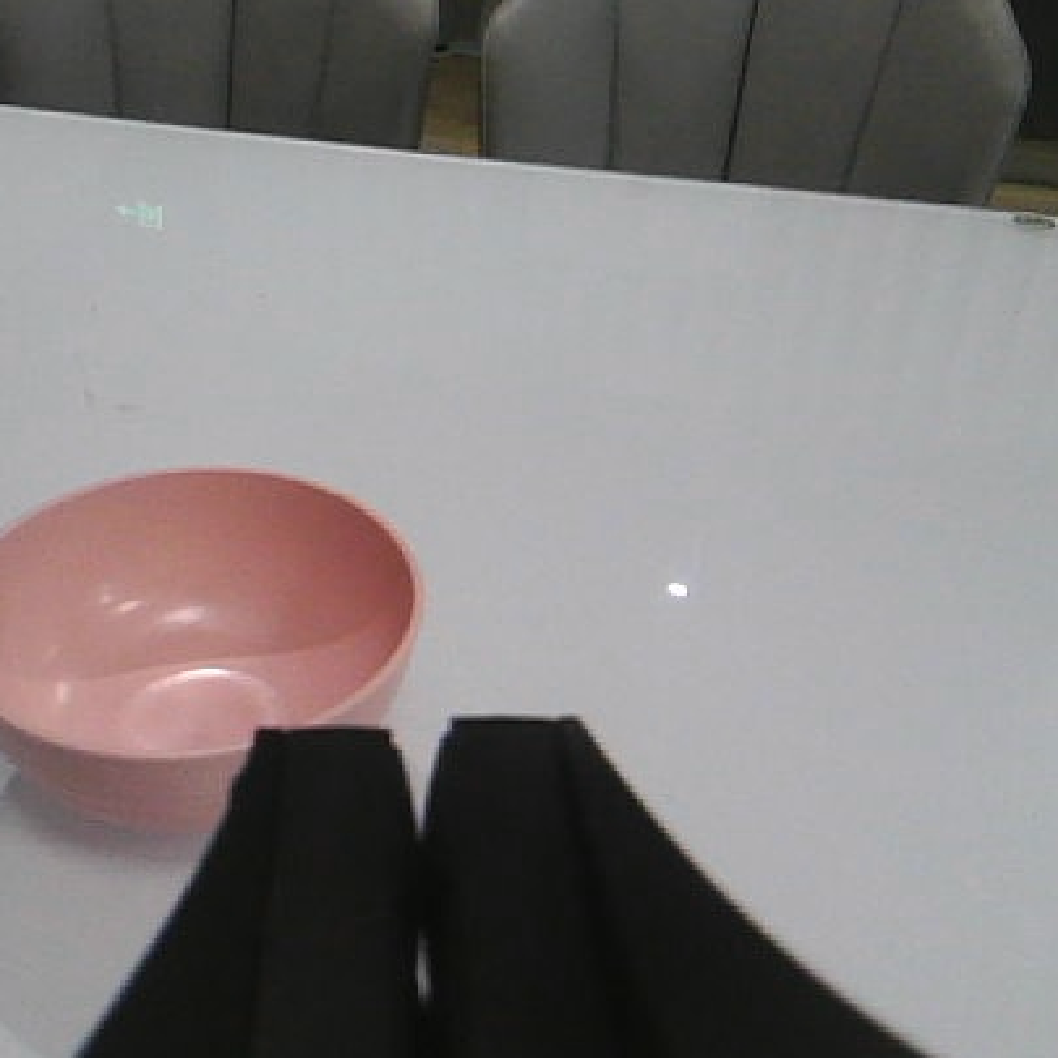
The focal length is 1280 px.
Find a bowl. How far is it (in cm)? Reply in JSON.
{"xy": [155, 617], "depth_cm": 41.5}
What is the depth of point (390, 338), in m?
0.645
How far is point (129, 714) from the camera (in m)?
0.393
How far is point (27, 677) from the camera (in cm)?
37.3
